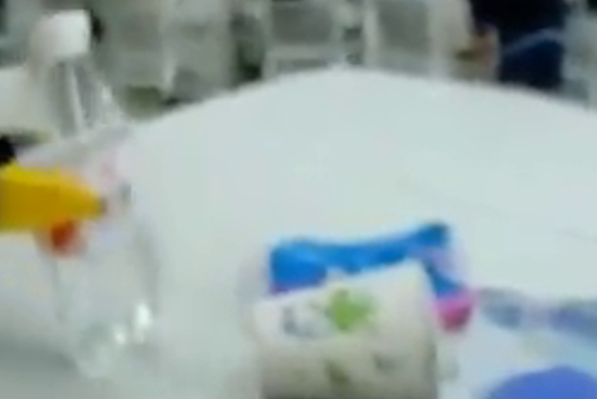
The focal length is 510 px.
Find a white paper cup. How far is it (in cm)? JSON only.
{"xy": [347, 340], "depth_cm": 21.6}
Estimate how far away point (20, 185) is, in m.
0.21
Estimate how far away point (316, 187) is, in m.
0.49
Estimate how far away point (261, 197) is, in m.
0.48
